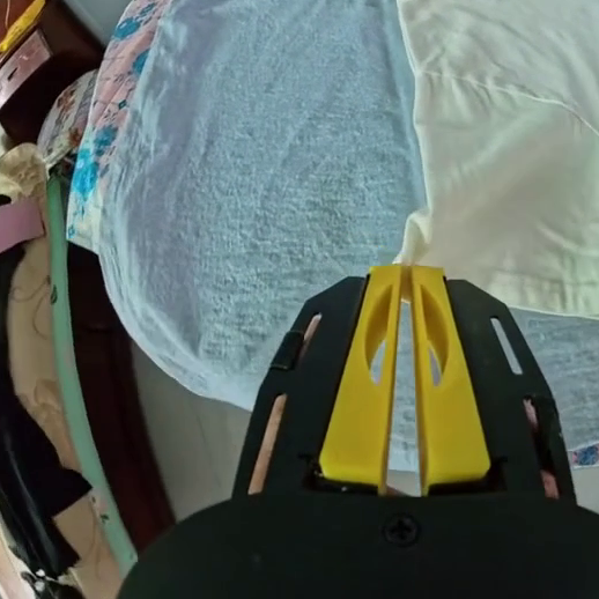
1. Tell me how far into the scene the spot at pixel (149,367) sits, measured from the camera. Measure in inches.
Around 58 inches
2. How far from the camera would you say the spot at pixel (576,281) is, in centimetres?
Around 20 centimetres
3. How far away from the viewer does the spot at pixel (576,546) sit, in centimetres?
Around 3 centimetres
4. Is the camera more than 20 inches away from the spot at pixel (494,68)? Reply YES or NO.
NO
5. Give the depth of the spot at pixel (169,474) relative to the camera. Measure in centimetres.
Around 141 centimetres
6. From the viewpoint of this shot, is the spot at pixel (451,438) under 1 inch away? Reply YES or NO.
NO
